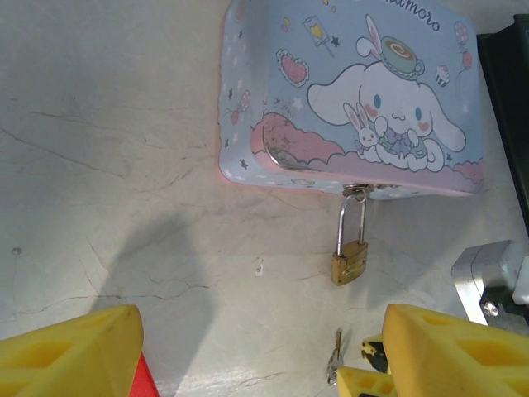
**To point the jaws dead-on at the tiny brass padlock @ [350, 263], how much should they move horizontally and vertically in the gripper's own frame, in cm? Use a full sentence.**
The alignment correction needed for the tiny brass padlock @ [350, 263] in the gripper's own frame is 6.4cm to the right and 7.0cm down.

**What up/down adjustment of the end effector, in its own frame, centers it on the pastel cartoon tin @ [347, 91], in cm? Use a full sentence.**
For the arm to point straight at the pastel cartoon tin @ [347, 91], its up/down shift in the tool frame is 4.8cm up.

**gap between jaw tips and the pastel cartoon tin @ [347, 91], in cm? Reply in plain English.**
Straight-line range from the fingertips to the pastel cartoon tin @ [347, 91]: 13.1cm.

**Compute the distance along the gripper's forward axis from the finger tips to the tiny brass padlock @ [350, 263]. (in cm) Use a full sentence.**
Depth-wise, along the approach, the tiny brass padlock @ [350, 263] lies in front of the fingers by 12.0cm.

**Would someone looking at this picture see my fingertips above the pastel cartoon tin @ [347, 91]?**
No.

